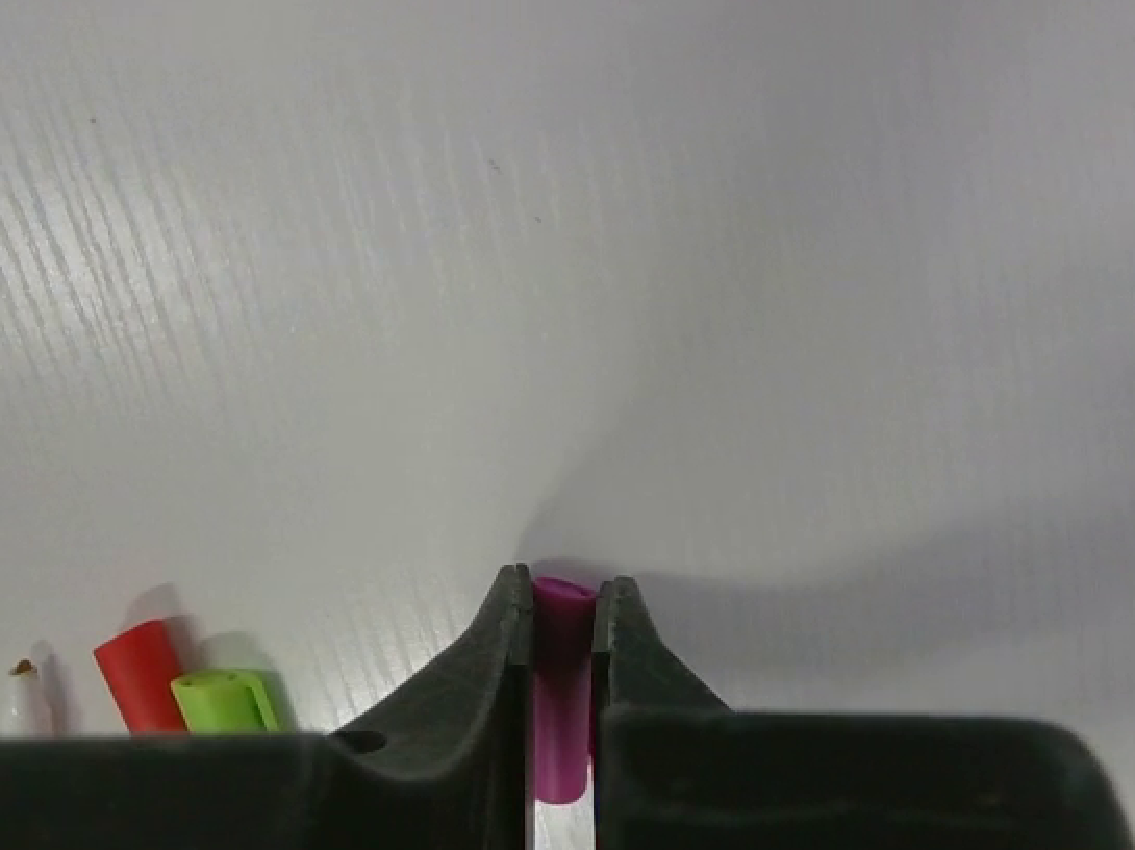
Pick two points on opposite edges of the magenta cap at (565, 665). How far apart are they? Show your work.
Actual size: about 4.1 cm
Endpoints: (565, 582), (565, 803)
Apparent size = 803 - 582 = 221 px
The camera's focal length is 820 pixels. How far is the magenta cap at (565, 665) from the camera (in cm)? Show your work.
Depth = focal length * actual size / apparent size = 820 * 4.1 / 221 = 15.2 cm
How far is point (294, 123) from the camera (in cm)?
13.6
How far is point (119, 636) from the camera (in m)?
0.145
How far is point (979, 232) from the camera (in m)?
0.135
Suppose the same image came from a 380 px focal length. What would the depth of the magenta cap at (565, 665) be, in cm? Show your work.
Depth = focal length * actual size / apparent size = 380 * 4.1 / 221 = 7.0 cm
